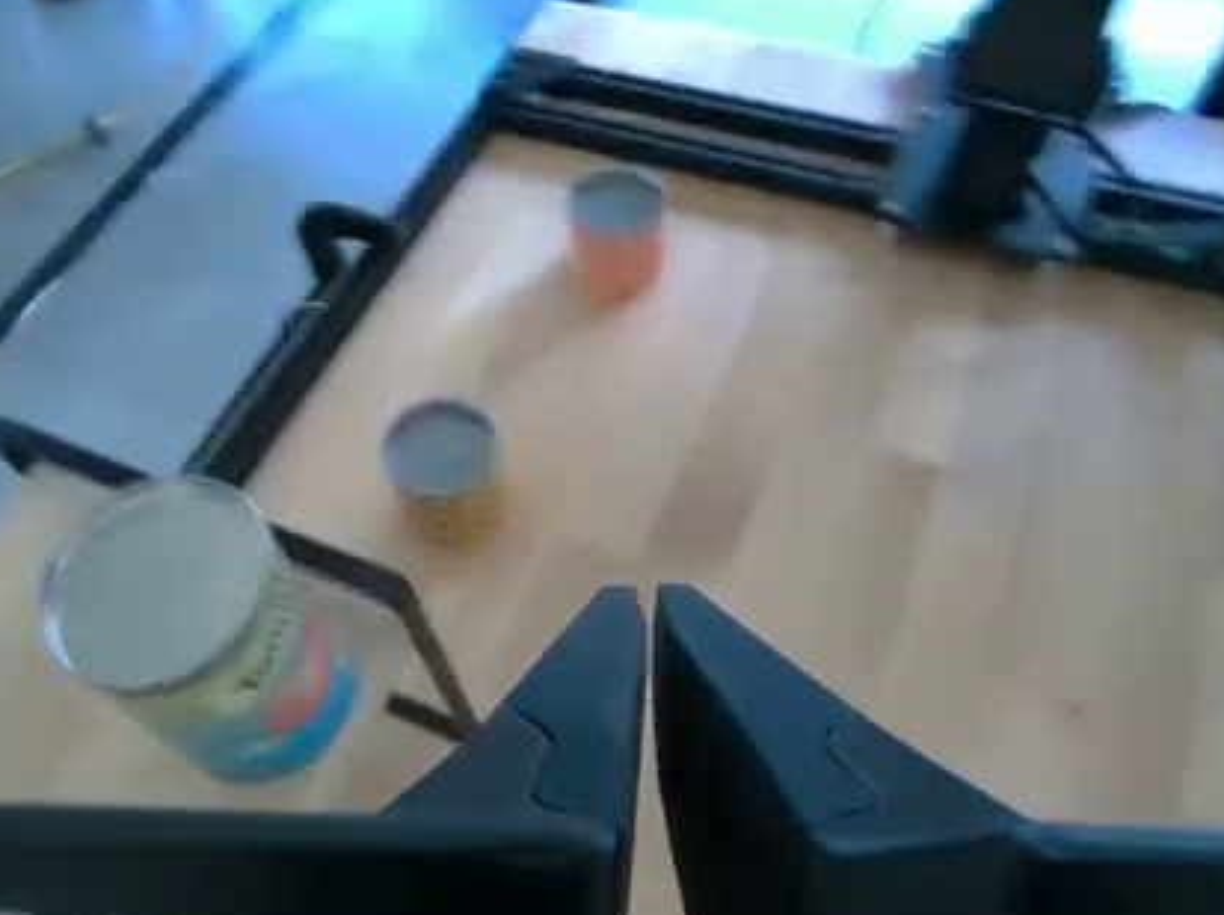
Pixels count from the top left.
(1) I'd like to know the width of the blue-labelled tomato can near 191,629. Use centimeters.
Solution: 6.2 cm
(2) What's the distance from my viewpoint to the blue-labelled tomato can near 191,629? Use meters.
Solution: 0.268 m
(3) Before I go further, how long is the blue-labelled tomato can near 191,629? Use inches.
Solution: 4.4 in
